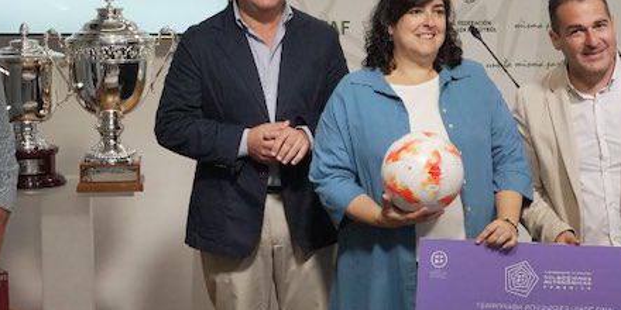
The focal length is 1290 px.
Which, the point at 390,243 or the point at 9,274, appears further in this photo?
the point at 9,274

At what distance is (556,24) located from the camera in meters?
2.88

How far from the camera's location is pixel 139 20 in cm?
480

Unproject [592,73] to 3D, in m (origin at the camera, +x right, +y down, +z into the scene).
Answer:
(0.62, -0.18, 2.84)

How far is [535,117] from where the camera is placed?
2.91m

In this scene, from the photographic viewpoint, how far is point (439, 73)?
9.36 feet

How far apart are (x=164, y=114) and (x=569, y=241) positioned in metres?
1.07

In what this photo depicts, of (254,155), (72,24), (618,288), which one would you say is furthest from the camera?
(72,24)

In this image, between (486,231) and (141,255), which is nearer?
(486,231)

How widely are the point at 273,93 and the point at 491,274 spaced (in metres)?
0.92

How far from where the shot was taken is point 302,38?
325 cm

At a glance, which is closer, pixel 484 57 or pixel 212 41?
pixel 212 41

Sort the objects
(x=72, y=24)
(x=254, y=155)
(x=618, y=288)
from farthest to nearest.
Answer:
(x=72, y=24) > (x=254, y=155) > (x=618, y=288)

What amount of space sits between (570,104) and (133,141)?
7.91ft

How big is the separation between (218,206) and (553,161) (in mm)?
839

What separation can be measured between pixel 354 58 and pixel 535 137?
82.2 inches

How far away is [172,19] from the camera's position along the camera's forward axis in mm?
4806

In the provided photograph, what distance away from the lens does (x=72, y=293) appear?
3773 millimetres

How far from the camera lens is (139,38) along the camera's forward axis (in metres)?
3.89

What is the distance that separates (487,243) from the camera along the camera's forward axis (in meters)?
2.55

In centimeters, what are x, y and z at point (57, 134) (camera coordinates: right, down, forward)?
(-96, -8, 492)

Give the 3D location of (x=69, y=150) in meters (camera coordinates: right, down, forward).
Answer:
(-0.91, -0.02, 4.92)

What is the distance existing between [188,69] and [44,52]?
2.85 feet
